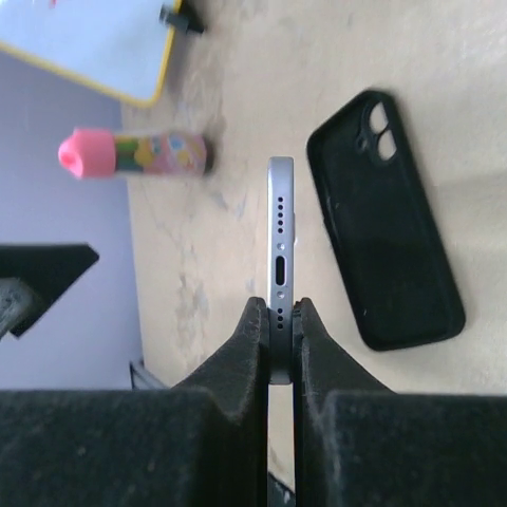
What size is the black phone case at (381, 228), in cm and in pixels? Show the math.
Physical size: about 15.4 cm
Endpoints: (342, 109), (419, 343)
Size in pixels = sqrt((419 - 342)^2 + (343 - 109)^2) = 246 px
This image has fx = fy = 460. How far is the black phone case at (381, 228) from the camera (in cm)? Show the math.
Distance = focal length * physical size / size in pixels = 460 * 15.4 / 246 = 28.8 cm
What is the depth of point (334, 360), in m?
0.093
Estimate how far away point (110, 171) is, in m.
0.401
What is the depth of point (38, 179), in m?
0.634
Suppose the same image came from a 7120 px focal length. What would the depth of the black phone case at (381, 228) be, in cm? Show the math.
Distance = focal length * physical size / size in pixels = 7120 * 15.4 / 246 = 445.7 cm
